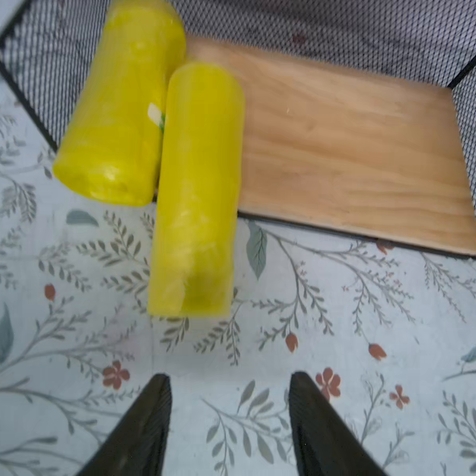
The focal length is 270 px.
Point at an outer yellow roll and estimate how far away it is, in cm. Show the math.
Pixel: (198, 185)
Edge pixels: (158, 188), (239, 194)
Span in the image = √((239 - 158)² + (194 - 188)²) = 81 px
True span ≈ 4.4 cm
Distance from the camera = focal length × true span / span in the image = 270 × 4.4 / 81 = 14.7 cm
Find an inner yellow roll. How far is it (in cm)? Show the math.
Pixel: (121, 116)
Edge pixels: (84, 84), (164, 112)
Span in the image = √((164 - 84)² + (112 - 84)²) = 85 px
True span ≈ 4.7 cm
Distance from the camera = focal length × true span / span in the image = 270 × 4.7 / 85 = 14.9 cm
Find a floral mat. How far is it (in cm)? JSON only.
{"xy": [409, 330], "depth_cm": 17.4}
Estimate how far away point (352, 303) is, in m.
0.18
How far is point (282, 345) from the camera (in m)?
0.16
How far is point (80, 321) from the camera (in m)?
0.16
